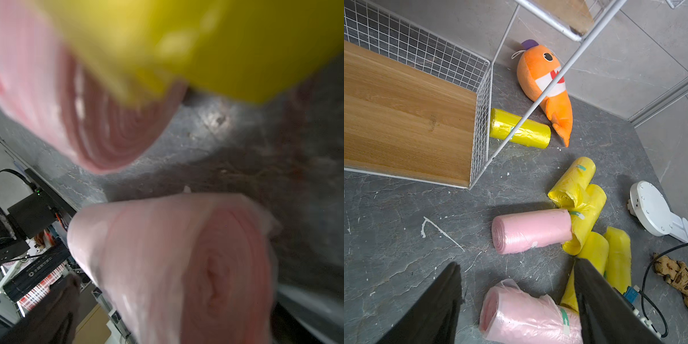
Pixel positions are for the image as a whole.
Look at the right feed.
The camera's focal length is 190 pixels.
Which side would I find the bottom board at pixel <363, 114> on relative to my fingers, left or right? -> Left
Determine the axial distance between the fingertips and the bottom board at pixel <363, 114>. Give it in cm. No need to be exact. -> About 20 cm
